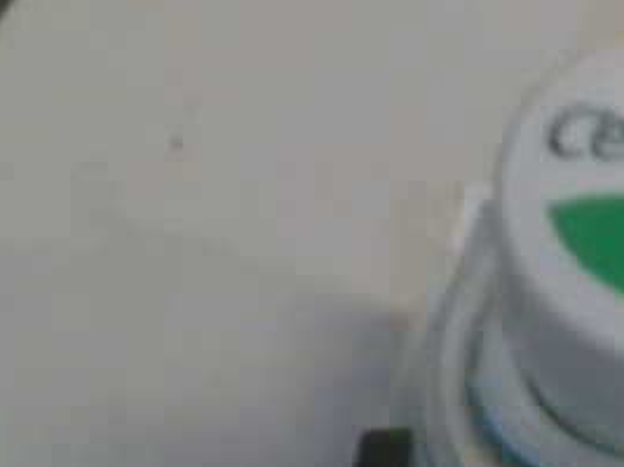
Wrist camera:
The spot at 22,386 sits 33 cm from the camera.
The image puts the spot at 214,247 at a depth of 34 cm.
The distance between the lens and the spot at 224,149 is 35 cm.
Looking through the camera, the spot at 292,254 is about 33 cm away.
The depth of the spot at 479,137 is 34 cm.
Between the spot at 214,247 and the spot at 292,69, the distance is 5 cm.
